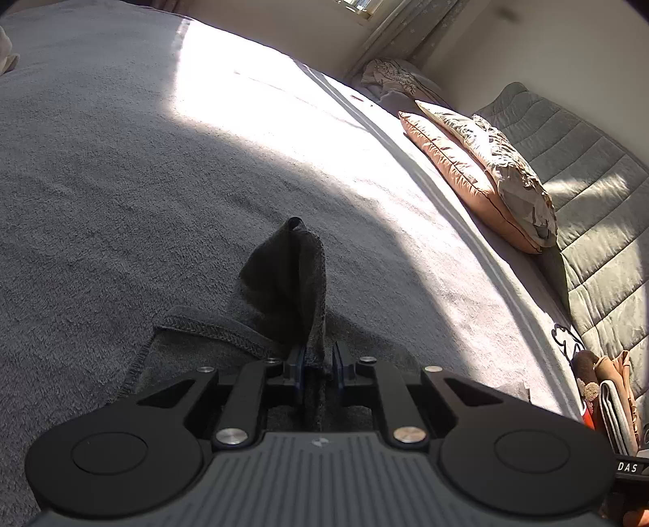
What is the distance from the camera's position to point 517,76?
3.959 ft

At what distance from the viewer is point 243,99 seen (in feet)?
1.388

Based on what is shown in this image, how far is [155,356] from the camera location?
12.0 centimetres

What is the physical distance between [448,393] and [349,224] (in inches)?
10.56

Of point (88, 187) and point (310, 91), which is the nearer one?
point (88, 187)

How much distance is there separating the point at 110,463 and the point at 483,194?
82.3 cm

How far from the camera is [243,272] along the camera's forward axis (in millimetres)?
186

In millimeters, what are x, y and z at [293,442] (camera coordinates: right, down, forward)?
(-6, 37, 59)

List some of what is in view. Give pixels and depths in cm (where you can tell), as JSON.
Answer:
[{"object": "grey bed cover", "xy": [102, 183], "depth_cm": 17.2}, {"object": "quilted headboard", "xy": [588, 170]}]

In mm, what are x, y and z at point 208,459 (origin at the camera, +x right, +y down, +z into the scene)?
(-24, 40, 53)

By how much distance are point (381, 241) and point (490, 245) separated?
0.478m

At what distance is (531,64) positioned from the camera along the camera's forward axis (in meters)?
1.104

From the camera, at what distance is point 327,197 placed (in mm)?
337

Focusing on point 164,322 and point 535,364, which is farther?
point 535,364

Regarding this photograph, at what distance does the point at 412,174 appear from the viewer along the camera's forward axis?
645 millimetres

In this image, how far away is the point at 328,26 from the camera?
5.467 feet

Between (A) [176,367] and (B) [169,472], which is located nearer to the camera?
(B) [169,472]

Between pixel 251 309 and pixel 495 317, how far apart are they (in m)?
0.377
